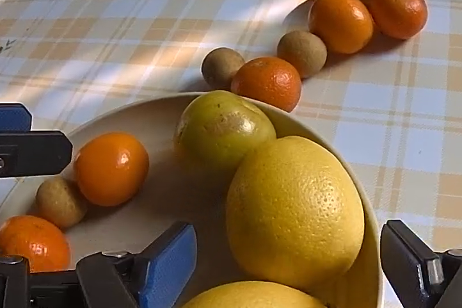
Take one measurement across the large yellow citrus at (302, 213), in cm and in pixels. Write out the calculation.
Real size ≈ 5.4 cm
Endpoints: (226, 194), (365, 229)
Apparent size = √((365 - 226)² + (229 - 194)²) = 143 px
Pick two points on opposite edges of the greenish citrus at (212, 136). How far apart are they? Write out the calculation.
Real size ≈ 4.0 cm
Endpoints: (183, 160), (252, 104)
Apparent size = √((252 - 183)² + (160 - 104)²) = 89 px
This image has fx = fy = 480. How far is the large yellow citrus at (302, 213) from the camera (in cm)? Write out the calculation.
Distance = focal length × real size / apparent size = 480 × 5.4 / 143 = 18.1 cm
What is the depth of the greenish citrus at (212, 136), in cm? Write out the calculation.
Distance = focal length × real size / apparent size = 480 × 4.0 / 89 = 21.6 cm
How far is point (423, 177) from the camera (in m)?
0.226
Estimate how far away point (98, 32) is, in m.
0.350
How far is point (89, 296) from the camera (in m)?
0.077
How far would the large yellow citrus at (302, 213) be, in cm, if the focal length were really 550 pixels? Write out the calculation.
Distance = focal length × real size / apparent size = 550 × 5.4 / 143 = 20.8 cm
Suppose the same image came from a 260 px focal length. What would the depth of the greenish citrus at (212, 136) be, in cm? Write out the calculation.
Distance = focal length × real size / apparent size = 260 × 4.0 / 89 = 11.7 cm
